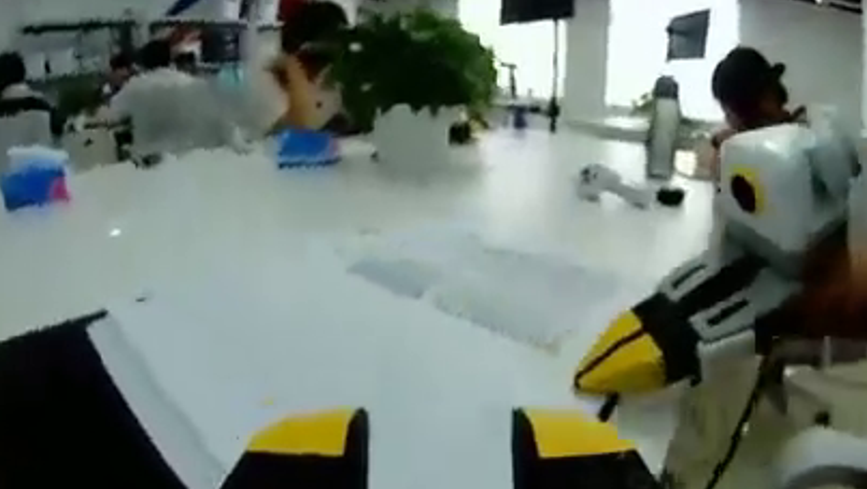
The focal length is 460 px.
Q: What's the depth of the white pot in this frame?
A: I'd estimate 836 mm.
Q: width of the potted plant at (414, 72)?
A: The potted plant at (414, 72): about 248 mm.
